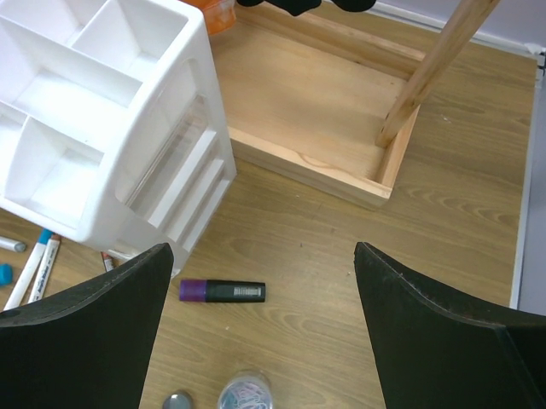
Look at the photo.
In comparison with the blue cap at (x=6, y=273), is the purple marker at (x=194, y=290) positioned left or right in the photo?
right
Can you tell if your hand is to the left of the white pen at (x=40, y=280)? True or false?
false
Can you tell me whether moving the gripper 44 mm forward would bring its fingertips beyond the purple marker at (x=194, y=290)? True or false?
false
